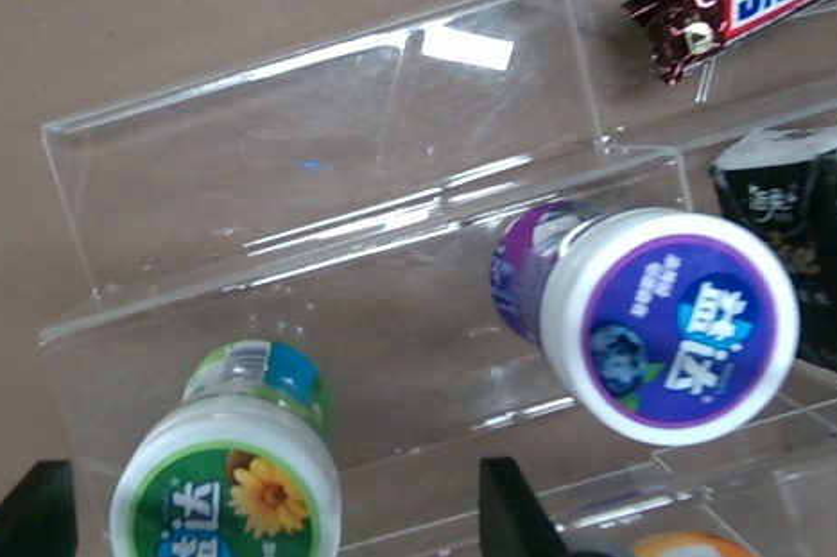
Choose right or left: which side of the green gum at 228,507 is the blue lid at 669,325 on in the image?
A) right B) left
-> A) right
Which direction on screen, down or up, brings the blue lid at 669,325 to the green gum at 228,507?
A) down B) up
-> A) down
